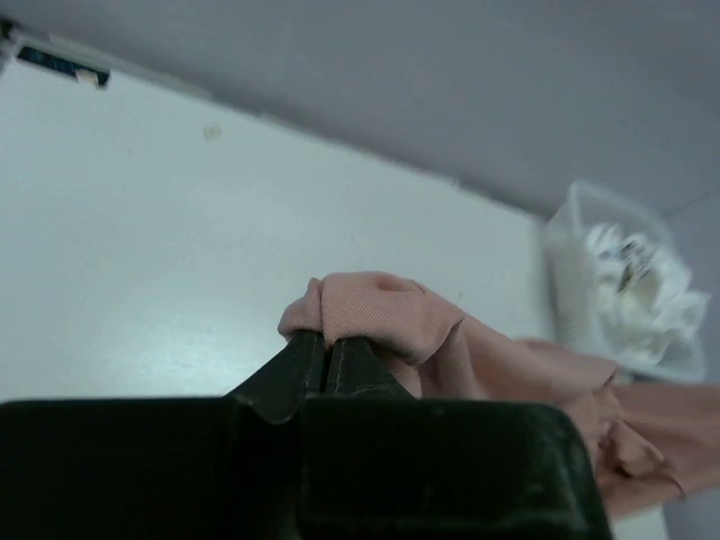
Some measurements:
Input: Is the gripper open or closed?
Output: The gripper is closed, with its fingertips together.
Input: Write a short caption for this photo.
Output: Robot gripper holding up a pink cloth
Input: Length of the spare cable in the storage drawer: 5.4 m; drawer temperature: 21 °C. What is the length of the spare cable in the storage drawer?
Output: The spare cable in the storage drawer is 5.4 m long.
Input: Say whether pixel [378, 70] sits closer to the lens than the pink cloth at [377, 314] does.
Output: no
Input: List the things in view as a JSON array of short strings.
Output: ["black gripper", "pink cloth", "white table", "clear plastic bin with white items inside", "dark strip-shaped object", "grey surface beyond the table"]
